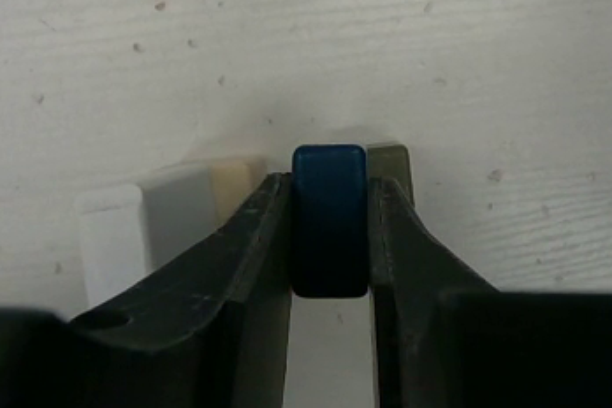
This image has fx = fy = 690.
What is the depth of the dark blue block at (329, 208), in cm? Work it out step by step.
True span: about 3.0 cm
Edges: (329, 146), (329, 296)
Span in the image = 296 - 146 = 150 px
Distance = focal length * true span / span in the image = 690 * 3.0 / 150 = 13.8 cm
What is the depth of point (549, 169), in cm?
22.5
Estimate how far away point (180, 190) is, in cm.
15.9
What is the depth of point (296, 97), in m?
0.225
